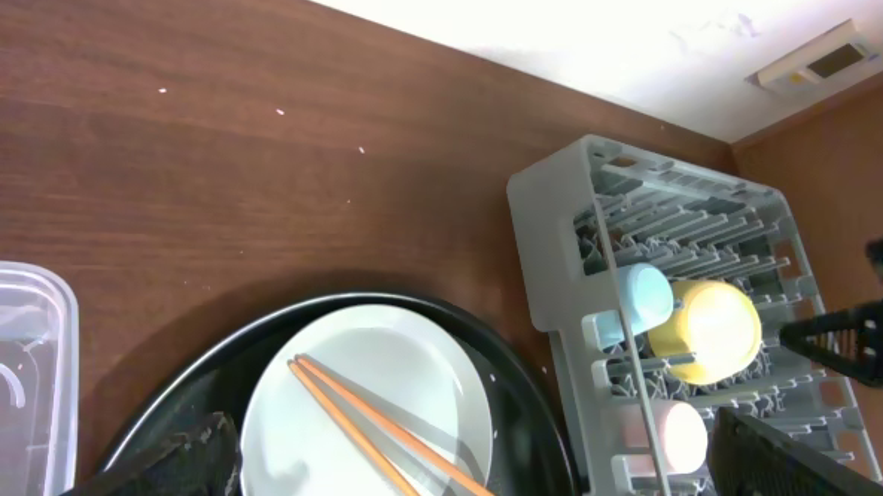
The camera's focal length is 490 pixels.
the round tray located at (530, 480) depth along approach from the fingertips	22 centimetres
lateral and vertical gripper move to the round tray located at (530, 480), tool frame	Right 5 centimetres, down 28 centimetres
